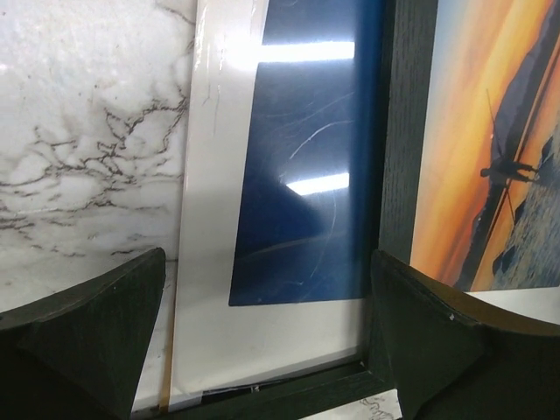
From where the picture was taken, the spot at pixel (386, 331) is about 12.8 centimetres away.
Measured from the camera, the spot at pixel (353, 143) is 16.6 centimetres away.
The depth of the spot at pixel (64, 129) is 12.6 centimetres.
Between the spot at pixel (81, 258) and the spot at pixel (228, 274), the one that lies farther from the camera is the spot at pixel (228, 274).
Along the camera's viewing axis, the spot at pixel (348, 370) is 19.9 centimetres out.
